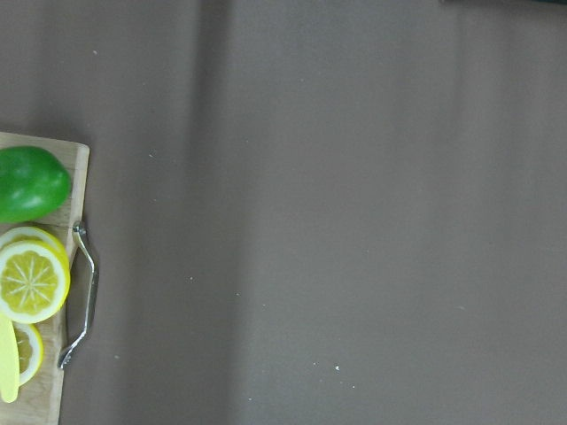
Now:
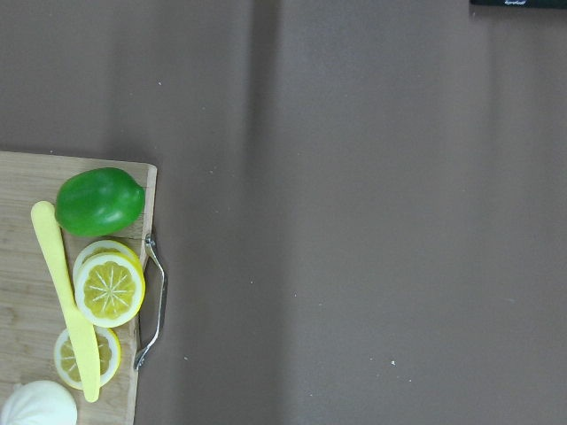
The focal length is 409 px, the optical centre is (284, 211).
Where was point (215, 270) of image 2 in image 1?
[152, 263]
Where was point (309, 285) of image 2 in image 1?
[253, 283]
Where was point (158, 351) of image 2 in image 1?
[85, 349]
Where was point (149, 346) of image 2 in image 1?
[75, 344]
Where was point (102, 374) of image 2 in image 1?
[21, 372]
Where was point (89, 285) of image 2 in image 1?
[6, 276]
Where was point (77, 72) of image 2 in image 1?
[1, 34]
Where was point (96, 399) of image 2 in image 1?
[14, 399]
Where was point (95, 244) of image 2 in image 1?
[14, 231]
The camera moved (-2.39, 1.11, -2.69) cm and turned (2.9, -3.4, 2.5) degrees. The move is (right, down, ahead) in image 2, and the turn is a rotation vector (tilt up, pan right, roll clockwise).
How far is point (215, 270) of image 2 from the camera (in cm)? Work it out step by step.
In image 1: (152, 263)
Lens distortion: small
Corrected for the turn = (152, 263) rotated by (-2.9, 3.4, -2.5) degrees = (180, 288)
Shift in x = 180 - 215 = -35 px
Pixels from centre = 180 - 284 = -104 px
Depth = (focal length × move right - pixels from centre × move ahead) / shift = (409 × (-2.39) - (-104) × (-2.69)) / (-35) = (-977.51 - 279.76) / (-35) = -1257.27 / (-35) = 35.9 cm
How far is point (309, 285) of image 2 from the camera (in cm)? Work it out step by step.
In image 1: (253, 283)
Lens distortion: small
Corrected for the turn = (253, 283) rotated by (-2.9, 3.4, -2.5) degrees = (281, 305)
Shift in x = 281 - 309 = -28 px
Pixels from centre = 281 - 284 = -3 px
Depth = (focal length × move right - pixels from centre × move ahead) / shift = (409 × (-2.39) - (-3) × (-2.69)) / (-28) = (-977.51 - 8.07) / (-28) = -985.58 / (-28) = 35.2 cm
